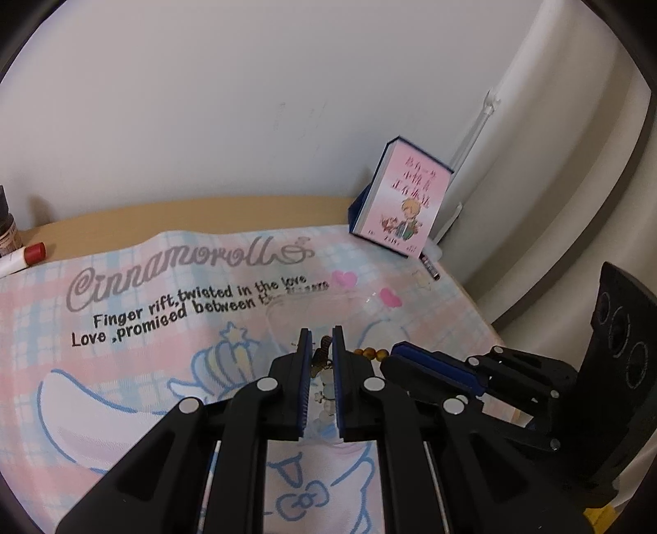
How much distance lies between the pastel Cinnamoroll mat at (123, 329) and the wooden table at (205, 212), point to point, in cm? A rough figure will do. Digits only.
18
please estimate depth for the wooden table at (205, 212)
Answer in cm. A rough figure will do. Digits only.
28
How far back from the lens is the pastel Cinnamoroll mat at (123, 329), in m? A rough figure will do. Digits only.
0.15
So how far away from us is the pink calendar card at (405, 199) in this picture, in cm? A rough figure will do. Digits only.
33
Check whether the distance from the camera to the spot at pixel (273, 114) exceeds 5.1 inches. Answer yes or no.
Yes.
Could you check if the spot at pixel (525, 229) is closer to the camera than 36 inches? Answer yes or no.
Yes.
